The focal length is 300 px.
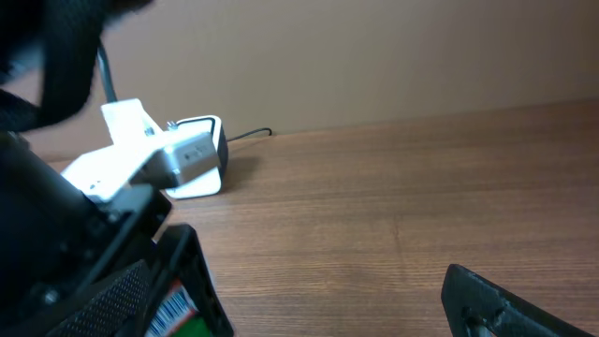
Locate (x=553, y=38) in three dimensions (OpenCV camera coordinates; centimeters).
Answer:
(43.5, -21.8, 50.9)

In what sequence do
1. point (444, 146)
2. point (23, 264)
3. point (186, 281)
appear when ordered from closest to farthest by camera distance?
1. point (23, 264)
2. point (186, 281)
3. point (444, 146)

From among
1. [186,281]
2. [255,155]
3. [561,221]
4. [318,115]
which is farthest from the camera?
[318,115]

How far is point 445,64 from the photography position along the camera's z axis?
1.776ft

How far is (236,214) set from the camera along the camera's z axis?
0.413 meters

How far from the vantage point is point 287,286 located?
11.71 inches

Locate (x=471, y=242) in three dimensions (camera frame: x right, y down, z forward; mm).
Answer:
(180, 78, 310)

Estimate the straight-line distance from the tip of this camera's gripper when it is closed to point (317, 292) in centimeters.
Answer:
21.1

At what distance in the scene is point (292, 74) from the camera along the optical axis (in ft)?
1.870

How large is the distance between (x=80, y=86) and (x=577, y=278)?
1.218 feet

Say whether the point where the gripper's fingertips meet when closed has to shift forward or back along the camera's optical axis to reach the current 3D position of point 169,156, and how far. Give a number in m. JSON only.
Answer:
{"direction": "forward", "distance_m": 0.064}

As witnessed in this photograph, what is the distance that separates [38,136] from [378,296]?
0.792m

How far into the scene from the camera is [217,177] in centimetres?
45.4

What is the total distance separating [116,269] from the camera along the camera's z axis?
0.336 ft

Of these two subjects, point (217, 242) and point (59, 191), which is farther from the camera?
point (217, 242)

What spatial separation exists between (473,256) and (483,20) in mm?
417

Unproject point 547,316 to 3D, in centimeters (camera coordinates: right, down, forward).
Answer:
(5.3, 3.1, 6.3)

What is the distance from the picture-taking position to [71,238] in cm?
10.7

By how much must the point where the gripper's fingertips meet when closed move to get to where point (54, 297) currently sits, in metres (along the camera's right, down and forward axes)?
(-0.077, 0.006, 0.001)

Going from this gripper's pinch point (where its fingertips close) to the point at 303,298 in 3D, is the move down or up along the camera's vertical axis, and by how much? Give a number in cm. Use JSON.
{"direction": "down", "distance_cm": 8.8}

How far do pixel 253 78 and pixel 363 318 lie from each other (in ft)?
1.510

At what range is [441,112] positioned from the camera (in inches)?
23.02

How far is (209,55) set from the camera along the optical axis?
56.4 centimetres

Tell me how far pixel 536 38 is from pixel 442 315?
0.517 metres

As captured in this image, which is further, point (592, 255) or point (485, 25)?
point (485, 25)

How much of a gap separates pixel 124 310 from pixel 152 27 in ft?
1.940

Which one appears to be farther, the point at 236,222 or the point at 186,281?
the point at 236,222
